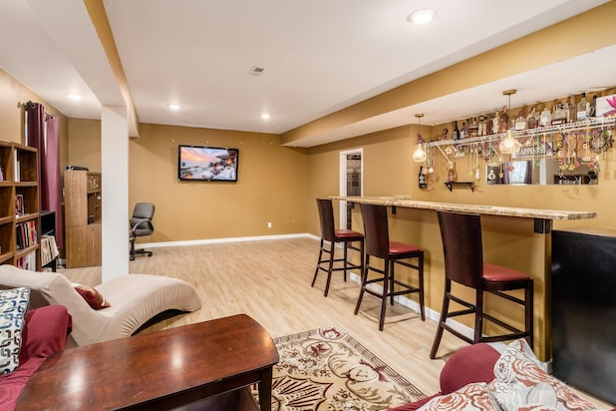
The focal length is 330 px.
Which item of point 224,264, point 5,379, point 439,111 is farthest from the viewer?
point 224,264

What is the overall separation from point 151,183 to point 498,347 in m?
6.53

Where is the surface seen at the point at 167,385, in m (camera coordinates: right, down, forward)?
(-0.58, 0.74, 1.38)

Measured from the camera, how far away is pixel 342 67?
11.5 feet

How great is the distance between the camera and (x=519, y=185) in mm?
3952

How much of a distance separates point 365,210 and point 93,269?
14.5ft

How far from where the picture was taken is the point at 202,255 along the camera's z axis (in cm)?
610

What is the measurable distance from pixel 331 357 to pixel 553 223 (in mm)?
1843

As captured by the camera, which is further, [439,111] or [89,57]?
[439,111]

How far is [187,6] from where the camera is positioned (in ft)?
7.88

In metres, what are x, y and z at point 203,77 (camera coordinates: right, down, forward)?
(-1.22, -1.50, 3.92)

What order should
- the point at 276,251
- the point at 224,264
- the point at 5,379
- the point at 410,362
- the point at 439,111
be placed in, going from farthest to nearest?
the point at 276,251 > the point at 224,264 > the point at 439,111 > the point at 410,362 > the point at 5,379

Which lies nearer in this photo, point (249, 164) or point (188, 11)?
point (188, 11)

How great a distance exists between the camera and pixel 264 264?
5.46 meters

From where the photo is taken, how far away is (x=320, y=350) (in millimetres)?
2611

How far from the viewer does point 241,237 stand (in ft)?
25.1

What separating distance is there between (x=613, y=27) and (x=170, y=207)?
22.8 feet

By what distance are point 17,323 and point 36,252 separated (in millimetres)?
2568

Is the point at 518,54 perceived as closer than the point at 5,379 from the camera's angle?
No

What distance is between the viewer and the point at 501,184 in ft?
13.6

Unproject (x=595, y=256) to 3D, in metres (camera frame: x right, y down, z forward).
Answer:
(1.76, 0.32, 2.03)

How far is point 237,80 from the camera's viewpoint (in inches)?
157

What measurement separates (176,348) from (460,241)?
1888 mm
